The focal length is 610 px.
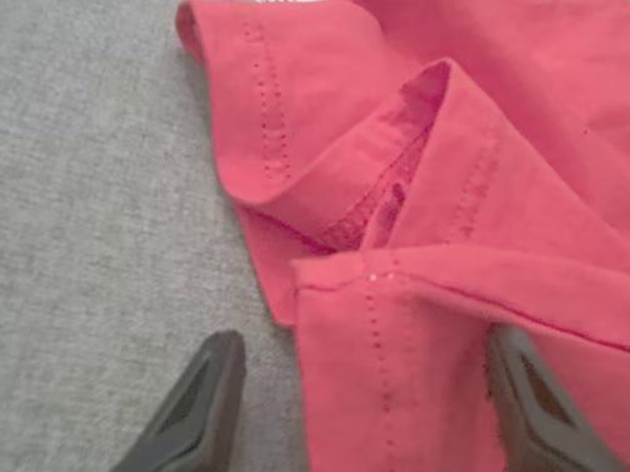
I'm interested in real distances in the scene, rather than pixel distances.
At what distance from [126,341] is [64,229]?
0.026 meters

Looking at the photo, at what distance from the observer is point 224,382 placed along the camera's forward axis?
92 mm

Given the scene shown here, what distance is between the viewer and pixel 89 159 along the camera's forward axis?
130mm

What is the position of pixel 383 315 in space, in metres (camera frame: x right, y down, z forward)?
(0.011, 0.013, 0.098)

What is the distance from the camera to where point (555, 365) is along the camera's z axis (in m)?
0.108

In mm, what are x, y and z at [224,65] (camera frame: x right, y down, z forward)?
(-20, -38, 143)

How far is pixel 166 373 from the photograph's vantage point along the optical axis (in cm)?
10.7

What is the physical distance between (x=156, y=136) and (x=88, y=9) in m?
0.045

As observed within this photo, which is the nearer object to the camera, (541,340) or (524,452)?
(524,452)

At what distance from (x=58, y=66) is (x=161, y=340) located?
7.2 cm

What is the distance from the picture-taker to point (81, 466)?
92 millimetres

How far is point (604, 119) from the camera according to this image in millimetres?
217

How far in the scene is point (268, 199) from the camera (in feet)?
0.420

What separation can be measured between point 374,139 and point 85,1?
0.084 m

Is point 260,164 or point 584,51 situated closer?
point 260,164

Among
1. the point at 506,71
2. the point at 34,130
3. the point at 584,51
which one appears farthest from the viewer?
the point at 584,51

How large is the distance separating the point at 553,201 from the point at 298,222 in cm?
6.4

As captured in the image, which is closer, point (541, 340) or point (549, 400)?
point (549, 400)

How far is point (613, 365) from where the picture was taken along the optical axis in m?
0.110

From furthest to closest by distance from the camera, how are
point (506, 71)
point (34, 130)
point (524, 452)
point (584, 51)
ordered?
point (584, 51), point (506, 71), point (34, 130), point (524, 452)

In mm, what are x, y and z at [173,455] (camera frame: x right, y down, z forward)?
(-18, 28, 78)

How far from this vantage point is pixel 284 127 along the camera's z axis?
0.144 m

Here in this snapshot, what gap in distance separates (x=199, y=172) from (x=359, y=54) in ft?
0.191
